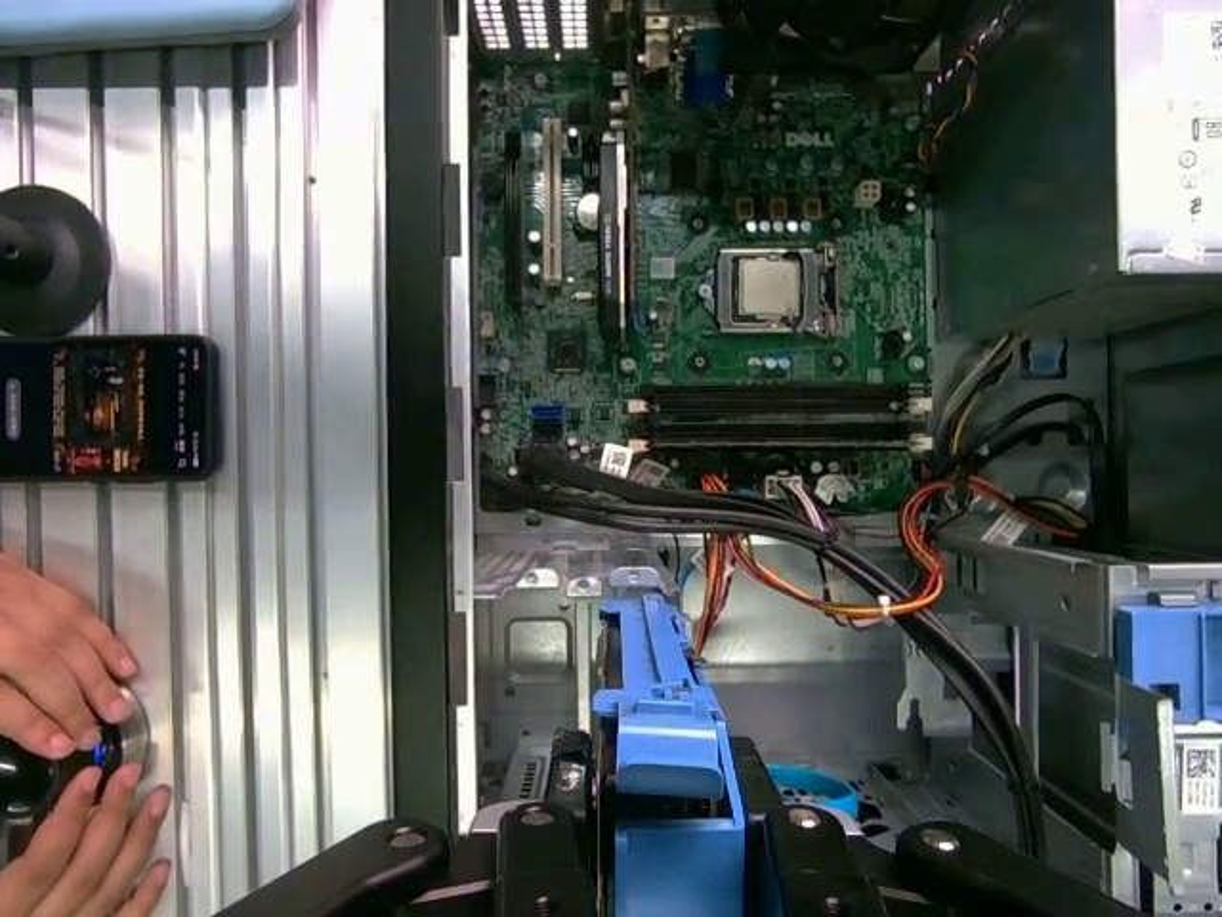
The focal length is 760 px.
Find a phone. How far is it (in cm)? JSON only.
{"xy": [100, 409], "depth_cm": 40.5}
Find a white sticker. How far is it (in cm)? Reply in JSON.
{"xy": [617, 457], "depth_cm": 33.7}
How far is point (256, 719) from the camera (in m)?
0.421
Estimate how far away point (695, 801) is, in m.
0.124
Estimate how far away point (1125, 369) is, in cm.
40.6
